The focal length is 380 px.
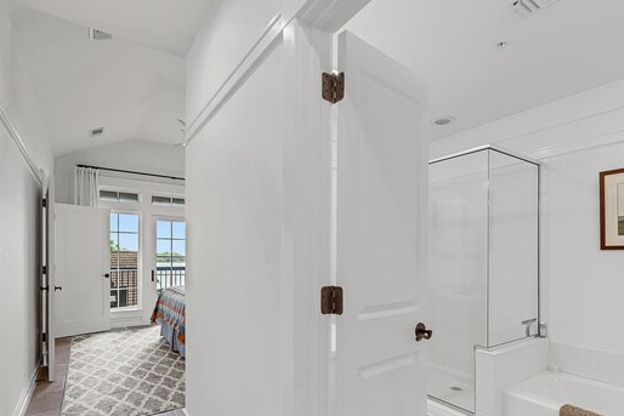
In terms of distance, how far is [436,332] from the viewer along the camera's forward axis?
3.68 meters

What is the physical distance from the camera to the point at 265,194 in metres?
1.54

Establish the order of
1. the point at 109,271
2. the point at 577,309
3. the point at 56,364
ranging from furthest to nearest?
the point at 109,271
the point at 56,364
the point at 577,309

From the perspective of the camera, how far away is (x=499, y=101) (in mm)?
3126

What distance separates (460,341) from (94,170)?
569 cm

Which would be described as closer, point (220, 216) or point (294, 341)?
point (294, 341)

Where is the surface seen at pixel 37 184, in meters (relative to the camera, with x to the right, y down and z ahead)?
(-2.81, -0.23, 4.08)

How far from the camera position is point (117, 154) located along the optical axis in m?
6.40

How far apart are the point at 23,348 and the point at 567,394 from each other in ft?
14.3

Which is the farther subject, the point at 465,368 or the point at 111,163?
the point at 111,163

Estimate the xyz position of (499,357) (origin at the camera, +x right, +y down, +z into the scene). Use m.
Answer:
(1.36, 1.08, 2.63)

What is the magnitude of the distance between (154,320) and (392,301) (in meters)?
4.80

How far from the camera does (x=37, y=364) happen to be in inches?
156

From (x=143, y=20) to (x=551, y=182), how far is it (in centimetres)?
325

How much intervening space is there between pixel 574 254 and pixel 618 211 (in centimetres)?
45

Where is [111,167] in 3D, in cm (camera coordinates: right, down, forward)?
(-319, -63, 630)

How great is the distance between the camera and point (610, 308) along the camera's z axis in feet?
8.70

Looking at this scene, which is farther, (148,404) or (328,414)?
(148,404)

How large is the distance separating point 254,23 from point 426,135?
0.89m

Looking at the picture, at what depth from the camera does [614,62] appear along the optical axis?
97.6 inches

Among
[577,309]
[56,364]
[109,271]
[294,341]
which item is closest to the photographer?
[294,341]

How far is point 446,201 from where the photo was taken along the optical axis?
3.65 metres

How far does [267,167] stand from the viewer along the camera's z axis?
152 cm
